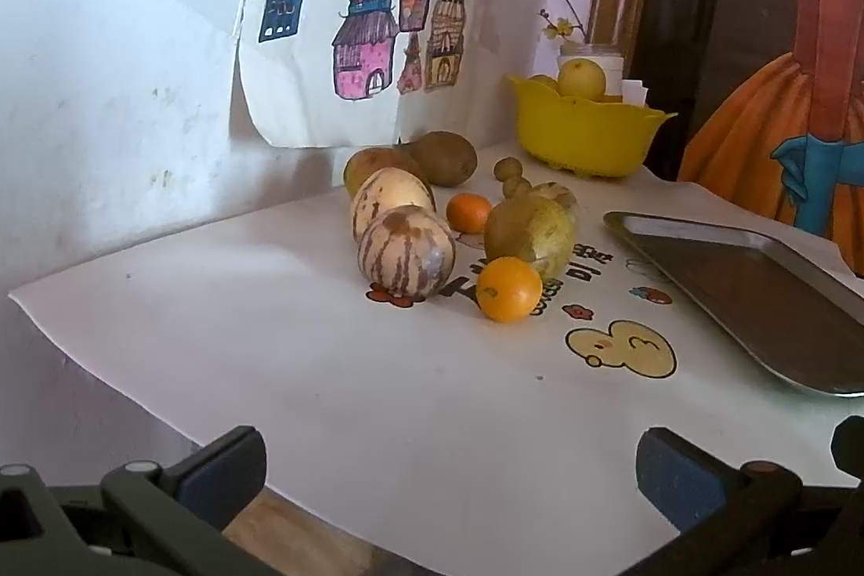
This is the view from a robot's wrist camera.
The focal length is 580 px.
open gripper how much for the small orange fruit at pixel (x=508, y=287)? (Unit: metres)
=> 0.033m
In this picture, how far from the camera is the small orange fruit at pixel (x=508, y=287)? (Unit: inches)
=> 11.4in
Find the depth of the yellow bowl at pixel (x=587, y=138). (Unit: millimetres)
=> 647mm
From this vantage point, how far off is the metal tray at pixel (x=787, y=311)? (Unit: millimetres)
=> 390mm
